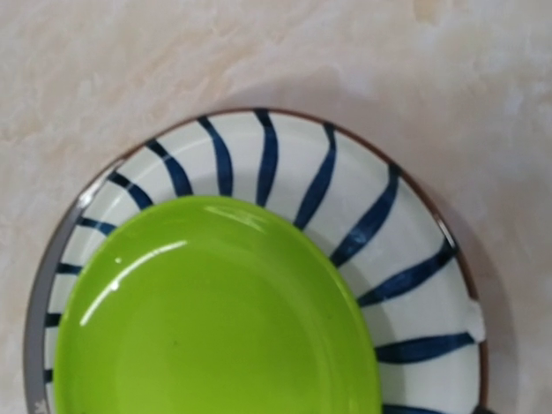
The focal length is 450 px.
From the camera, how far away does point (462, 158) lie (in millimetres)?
180

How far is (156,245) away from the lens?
0.19 metres

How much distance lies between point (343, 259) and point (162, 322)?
8.2 centimetres

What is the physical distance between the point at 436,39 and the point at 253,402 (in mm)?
177

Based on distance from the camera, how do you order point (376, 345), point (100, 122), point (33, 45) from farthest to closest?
point (33, 45) > point (100, 122) > point (376, 345)

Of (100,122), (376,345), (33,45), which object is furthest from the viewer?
(33,45)

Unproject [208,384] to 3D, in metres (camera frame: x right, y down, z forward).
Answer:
(-0.027, 0.070, 0.171)

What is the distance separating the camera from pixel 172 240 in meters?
0.19

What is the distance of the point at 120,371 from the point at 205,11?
205 mm

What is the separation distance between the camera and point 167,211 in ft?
0.59

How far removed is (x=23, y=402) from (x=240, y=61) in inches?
9.46

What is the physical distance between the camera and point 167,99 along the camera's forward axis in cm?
25.1

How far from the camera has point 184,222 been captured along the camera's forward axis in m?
0.18

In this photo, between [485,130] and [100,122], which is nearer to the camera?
[485,130]

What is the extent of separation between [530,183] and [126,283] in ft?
0.58

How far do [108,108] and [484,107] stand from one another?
0.21 metres

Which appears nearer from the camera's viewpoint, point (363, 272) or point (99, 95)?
point (363, 272)

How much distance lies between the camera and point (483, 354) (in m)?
0.13

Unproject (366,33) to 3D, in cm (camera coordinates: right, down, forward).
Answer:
(4.5, -8.5, 21.1)

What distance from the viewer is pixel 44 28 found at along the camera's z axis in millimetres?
326

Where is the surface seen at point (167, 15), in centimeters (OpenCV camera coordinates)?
(-6.9, -12.2, 27.0)

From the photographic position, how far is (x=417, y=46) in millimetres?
199

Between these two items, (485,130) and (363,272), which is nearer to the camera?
(363,272)
